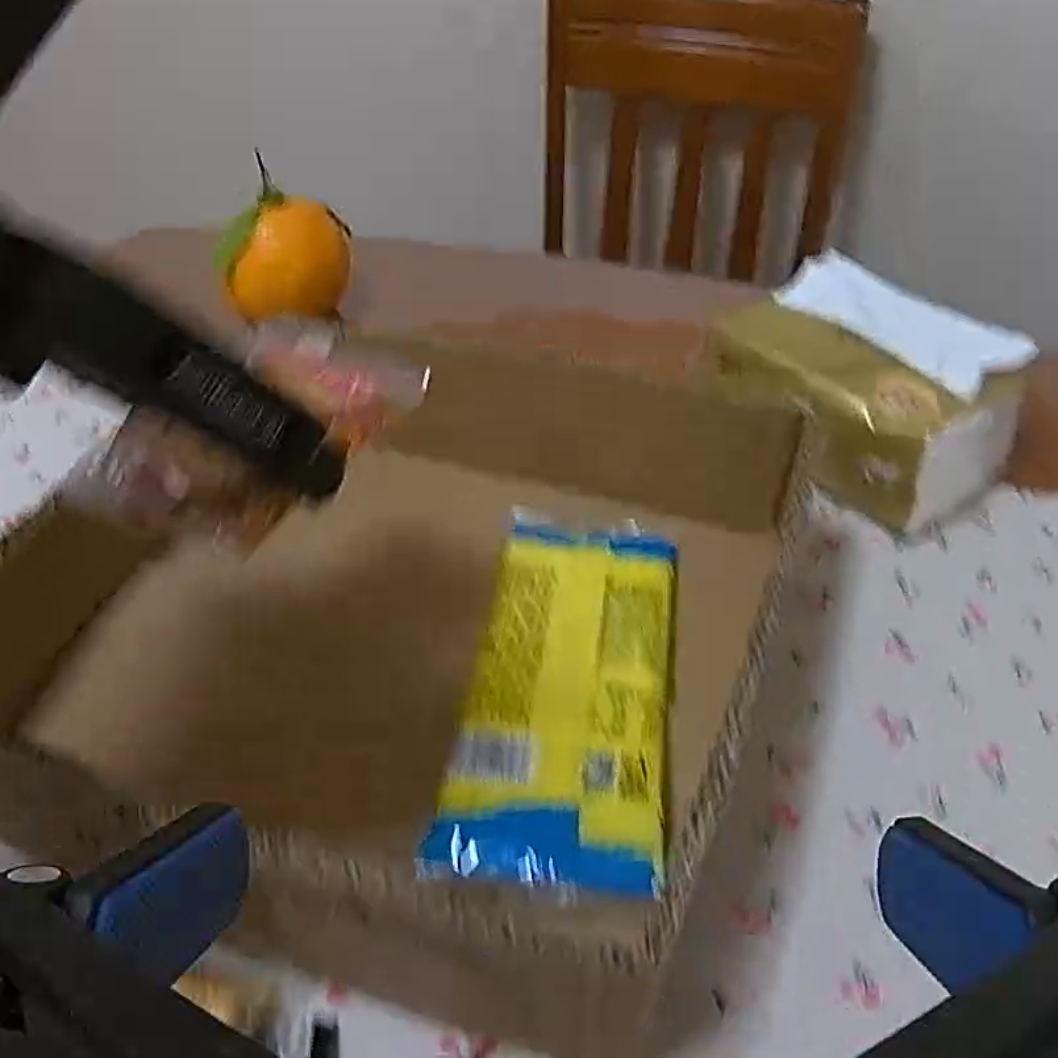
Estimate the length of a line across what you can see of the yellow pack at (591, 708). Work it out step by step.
True size ≈ 6.5 cm
Endpoints: (467, 694), (667, 717)
Size in pixels = √((667 − 467)² + (717 − 694)²) = 201 px
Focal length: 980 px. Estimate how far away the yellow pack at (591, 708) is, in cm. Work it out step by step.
Depth = focal length × true size ÷ size in pixels = 980 × 6.5 ÷ 201 = 31.7 cm
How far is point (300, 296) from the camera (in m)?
0.545
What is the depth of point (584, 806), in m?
0.284
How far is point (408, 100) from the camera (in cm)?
122.9
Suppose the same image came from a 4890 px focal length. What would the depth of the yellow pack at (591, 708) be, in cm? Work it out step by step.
Depth = focal length × true size ÷ size in pixels = 4890 × 6.5 ÷ 201 = 158.1 cm
